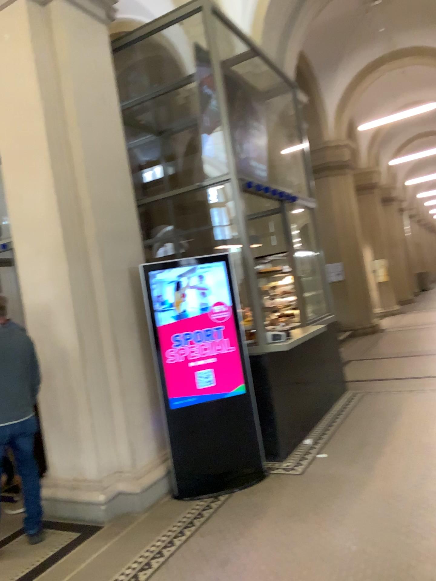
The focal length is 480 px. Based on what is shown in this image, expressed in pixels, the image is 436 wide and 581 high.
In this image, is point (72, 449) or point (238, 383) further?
point (238, 383)

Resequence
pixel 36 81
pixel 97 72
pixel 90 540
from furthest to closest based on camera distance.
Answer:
pixel 97 72 → pixel 36 81 → pixel 90 540

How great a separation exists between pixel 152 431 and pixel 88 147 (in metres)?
2.29

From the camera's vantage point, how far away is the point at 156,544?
3.01 m

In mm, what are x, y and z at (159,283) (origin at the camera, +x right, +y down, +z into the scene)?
(-473, -40, 3797)

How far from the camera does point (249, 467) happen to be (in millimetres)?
3914

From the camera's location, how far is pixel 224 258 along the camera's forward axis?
4.00 metres

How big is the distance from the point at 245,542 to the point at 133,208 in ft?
8.68

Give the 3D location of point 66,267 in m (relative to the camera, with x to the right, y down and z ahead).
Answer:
(-1.15, -0.16, 3.61)

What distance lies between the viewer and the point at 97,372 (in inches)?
144

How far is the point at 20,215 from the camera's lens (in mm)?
3807

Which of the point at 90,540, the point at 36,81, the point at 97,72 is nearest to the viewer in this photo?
the point at 90,540

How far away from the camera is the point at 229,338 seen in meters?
3.93

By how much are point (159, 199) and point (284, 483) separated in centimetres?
277

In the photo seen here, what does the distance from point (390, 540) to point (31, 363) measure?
8.42ft

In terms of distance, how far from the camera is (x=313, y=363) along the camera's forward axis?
15.9 feet

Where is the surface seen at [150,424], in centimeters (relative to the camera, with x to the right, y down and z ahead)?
(-55, 107, 380)

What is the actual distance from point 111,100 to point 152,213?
1207mm

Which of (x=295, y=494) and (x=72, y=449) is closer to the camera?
(x=295, y=494)

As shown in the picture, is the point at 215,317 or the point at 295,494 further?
the point at 215,317

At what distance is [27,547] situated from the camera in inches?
127

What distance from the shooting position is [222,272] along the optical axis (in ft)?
13.0

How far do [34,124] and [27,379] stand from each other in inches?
74.5
